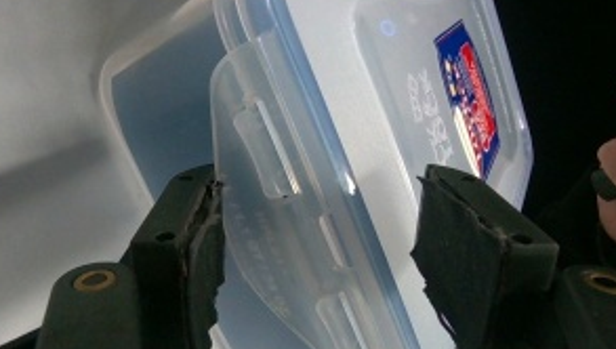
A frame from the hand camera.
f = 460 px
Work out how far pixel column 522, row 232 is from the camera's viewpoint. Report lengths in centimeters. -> 7.2 cm.
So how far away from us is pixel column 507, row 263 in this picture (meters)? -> About 0.070 m.
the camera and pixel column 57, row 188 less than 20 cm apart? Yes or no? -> Yes
